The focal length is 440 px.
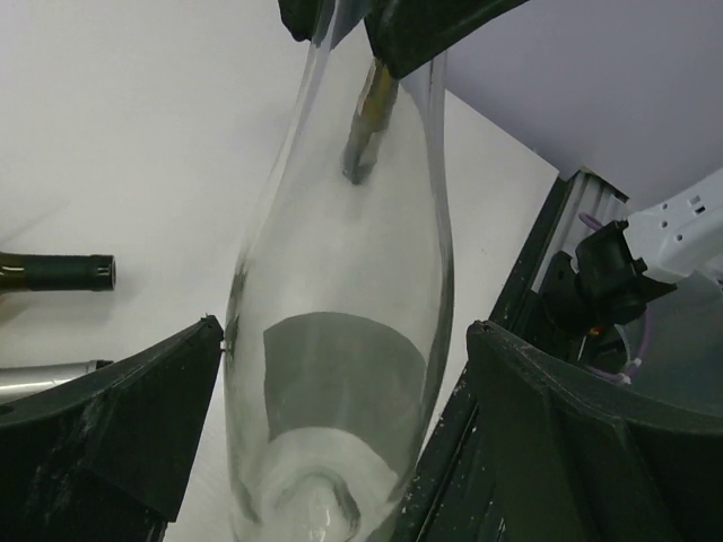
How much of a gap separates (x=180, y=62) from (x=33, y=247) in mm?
301

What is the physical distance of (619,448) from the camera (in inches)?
2.53

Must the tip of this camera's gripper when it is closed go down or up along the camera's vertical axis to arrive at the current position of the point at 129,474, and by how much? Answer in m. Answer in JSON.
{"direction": "down", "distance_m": 0.023}

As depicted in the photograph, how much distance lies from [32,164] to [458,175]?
0.49 meters

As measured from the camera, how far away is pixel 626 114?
0.63 meters

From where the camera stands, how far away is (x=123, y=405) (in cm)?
9.0

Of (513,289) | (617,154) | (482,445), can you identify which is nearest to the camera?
(482,445)

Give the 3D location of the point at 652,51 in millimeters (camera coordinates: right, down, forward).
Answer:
(375, -293, 570)

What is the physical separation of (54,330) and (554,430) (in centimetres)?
39.8

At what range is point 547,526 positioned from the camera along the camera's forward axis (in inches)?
3.54

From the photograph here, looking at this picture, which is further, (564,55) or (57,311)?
(564,55)

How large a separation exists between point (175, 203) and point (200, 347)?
36.3cm

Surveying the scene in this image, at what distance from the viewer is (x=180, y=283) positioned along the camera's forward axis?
1.353ft

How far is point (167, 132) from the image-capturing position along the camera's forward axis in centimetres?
49.2

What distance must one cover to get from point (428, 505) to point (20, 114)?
55.0cm

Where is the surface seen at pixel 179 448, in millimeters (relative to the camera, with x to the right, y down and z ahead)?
(-49, 46, 116)

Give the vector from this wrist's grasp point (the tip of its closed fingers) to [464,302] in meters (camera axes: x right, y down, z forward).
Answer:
(0.123, 0.011, 0.365)

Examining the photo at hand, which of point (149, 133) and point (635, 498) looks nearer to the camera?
point (635, 498)

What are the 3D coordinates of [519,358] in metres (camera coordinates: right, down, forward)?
(0.038, 0.020, 0.108)

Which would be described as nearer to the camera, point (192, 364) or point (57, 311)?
point (192, 364)

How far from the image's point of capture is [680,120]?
0.60 metres

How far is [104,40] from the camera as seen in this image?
1.730 ft

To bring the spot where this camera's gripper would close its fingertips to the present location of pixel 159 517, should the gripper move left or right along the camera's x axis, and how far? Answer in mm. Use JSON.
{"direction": "left", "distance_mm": 43}

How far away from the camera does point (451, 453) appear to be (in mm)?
421

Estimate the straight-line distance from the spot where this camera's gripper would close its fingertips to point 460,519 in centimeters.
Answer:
32.7

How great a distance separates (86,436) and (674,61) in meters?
0.73

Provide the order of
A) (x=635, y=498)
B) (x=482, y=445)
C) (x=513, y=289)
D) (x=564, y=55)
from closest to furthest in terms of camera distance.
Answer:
(x=635, y=498)
(x=482, y=445)
(x=513, y=289)
(x=564, y=55)
